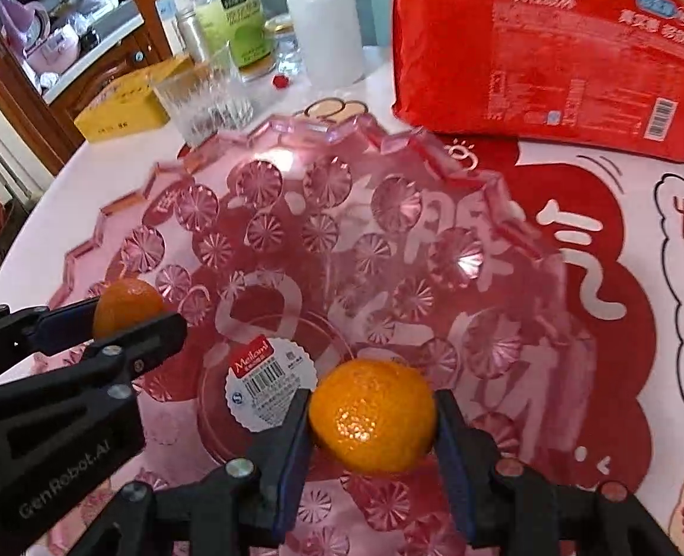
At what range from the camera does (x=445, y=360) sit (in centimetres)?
15.4

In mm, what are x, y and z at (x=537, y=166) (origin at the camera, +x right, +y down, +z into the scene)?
(143, -86, 234)

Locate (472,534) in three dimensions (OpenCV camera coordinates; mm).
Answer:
(27, 54, 59)

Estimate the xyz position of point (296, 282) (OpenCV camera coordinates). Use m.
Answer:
(-0.027, 0.002, 0.213)

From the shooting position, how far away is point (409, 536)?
0.110 m

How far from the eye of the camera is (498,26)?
0.172 m

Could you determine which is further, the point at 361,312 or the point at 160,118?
the point at 160,118

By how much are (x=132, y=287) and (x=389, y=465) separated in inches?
5.06

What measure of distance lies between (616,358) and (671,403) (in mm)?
49

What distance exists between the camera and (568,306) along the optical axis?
17.7 cm

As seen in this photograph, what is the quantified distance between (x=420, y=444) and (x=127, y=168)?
1.320ft

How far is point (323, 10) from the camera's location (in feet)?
0.857

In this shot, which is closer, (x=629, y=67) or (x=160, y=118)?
(x=629, y=67)

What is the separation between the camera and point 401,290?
0.599 feet

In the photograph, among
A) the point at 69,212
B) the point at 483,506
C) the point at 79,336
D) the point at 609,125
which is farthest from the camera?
the point at 69,212

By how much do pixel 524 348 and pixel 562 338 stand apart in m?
0.017

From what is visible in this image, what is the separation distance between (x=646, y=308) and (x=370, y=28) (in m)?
0.430

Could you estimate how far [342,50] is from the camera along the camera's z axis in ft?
0.980

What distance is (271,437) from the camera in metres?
0.093

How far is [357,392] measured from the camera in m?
0.100

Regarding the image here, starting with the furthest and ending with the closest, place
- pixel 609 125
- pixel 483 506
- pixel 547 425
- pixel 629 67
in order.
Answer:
pixel 609 125, pixel 629 67, pixel 547 425, pixel 483 506

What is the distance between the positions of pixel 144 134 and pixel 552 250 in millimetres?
445

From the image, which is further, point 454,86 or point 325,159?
point 454,86
